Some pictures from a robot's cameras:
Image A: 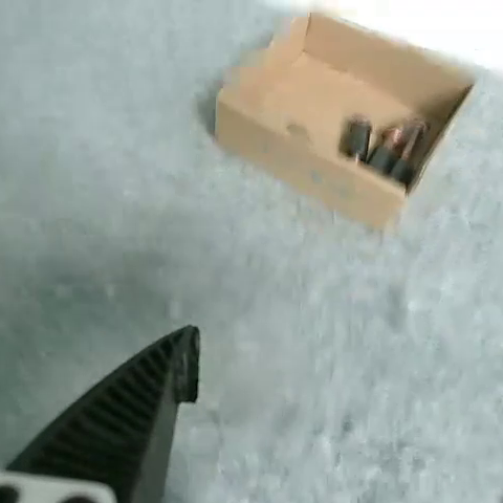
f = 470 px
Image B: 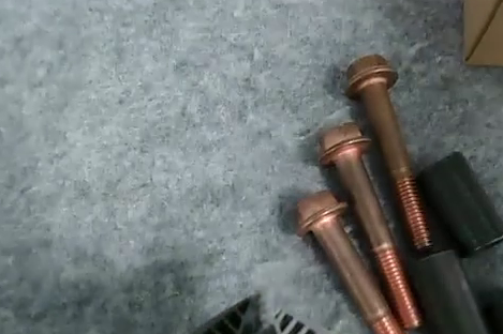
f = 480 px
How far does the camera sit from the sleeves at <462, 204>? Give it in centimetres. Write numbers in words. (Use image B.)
Sixteen centimetres

